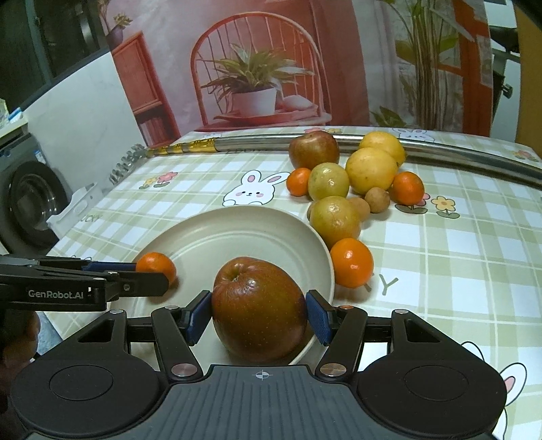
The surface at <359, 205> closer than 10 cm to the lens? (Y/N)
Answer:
N
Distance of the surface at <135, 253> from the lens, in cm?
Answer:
29.7 cm
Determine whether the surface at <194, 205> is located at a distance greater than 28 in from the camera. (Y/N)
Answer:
N
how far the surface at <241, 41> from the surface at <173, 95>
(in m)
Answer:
0.312 m
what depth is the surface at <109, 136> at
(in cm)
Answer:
116.0 cm
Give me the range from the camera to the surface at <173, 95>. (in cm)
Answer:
73.9 cm
